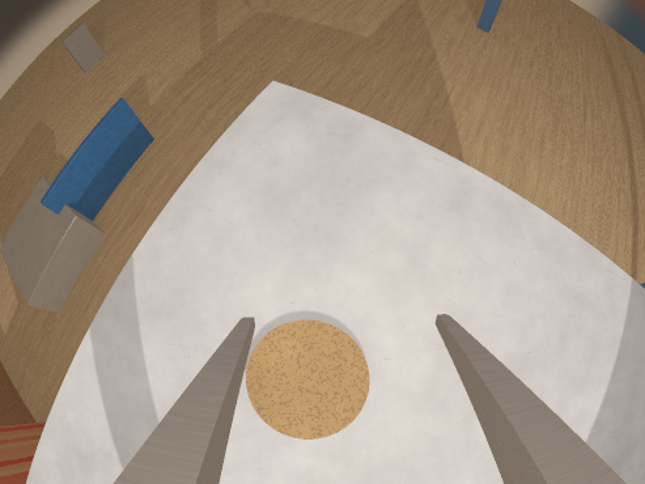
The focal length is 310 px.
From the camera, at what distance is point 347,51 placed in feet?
5.272

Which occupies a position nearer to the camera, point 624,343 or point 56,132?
point 624,343

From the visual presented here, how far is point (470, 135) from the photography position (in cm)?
137.4

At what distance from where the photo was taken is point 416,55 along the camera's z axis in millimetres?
1584

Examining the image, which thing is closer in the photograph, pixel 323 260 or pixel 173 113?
pixel 323 260

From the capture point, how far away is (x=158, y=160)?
1409 millimetres

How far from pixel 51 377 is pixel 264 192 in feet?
5.561

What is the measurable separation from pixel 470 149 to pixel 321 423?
4.795 ft

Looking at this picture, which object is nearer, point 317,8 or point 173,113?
point 173,113

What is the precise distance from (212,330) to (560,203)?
1.643 m

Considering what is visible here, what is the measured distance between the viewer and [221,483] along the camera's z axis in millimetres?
196

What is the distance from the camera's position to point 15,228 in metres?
1.090

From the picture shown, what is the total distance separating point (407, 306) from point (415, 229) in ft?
0.220

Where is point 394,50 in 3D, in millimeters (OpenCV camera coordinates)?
(437, -1154, 1603)

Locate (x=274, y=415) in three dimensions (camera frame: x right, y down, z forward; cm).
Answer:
(-3.7, 13.3, 21.3)

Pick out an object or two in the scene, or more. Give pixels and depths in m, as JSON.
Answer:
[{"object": "coaster", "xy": [308, 380], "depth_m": 0.222}]

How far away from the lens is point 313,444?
0.681 feet

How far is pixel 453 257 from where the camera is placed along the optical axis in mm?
252
